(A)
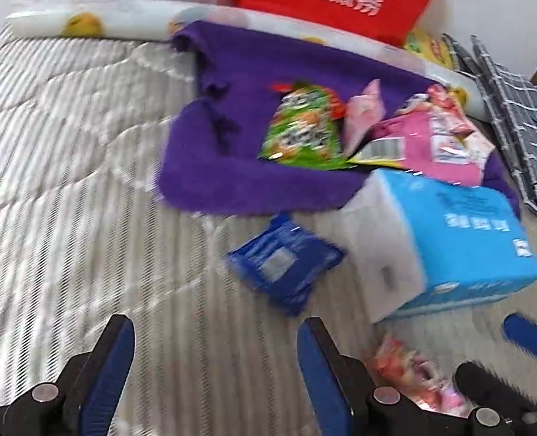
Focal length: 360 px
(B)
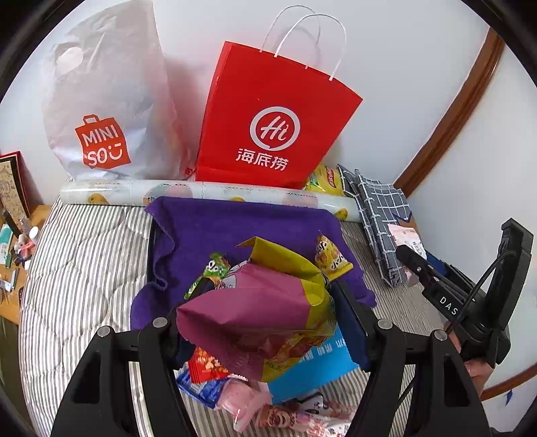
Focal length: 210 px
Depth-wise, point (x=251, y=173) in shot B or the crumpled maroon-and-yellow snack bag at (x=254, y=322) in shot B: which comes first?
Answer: crumpled maroon-and-yellow snack bag at (x=254, y=322) in shot B
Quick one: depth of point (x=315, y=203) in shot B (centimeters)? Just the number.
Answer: 41.5
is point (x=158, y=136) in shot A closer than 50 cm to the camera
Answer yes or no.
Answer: yes
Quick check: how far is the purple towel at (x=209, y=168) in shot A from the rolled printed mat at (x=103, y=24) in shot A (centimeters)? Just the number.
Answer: 22.6
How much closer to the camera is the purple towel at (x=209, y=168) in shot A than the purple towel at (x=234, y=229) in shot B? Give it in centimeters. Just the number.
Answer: 13.1
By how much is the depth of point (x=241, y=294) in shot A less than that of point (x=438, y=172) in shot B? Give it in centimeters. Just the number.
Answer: 32.4
